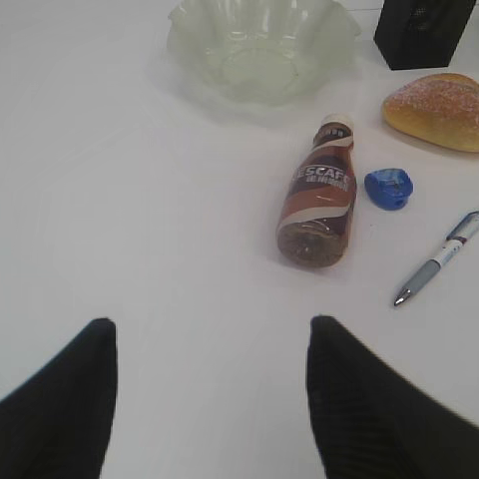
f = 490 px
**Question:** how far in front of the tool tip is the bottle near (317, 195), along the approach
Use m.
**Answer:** 0.273 metres

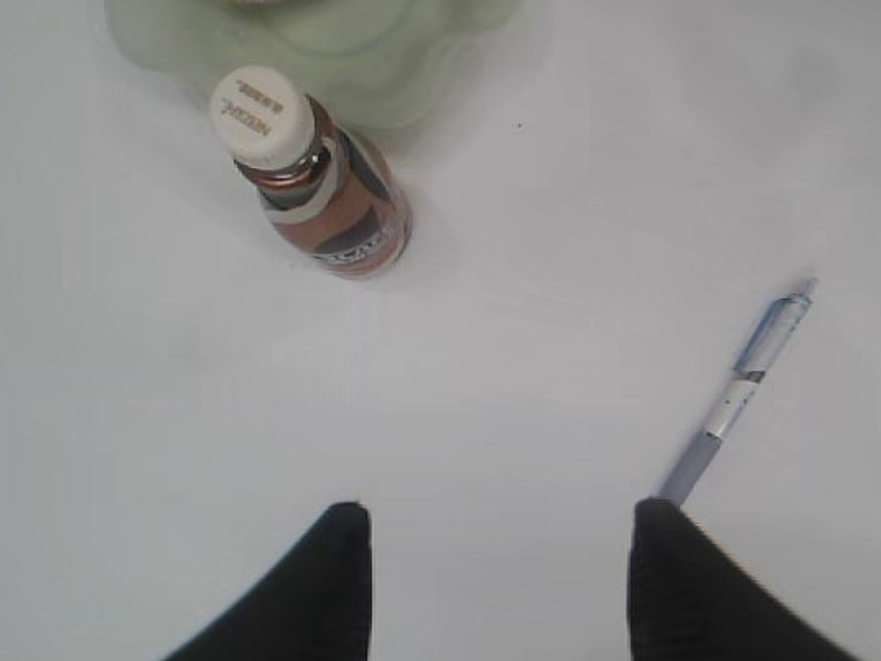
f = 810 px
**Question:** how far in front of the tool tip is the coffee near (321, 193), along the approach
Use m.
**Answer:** 0.211 metres

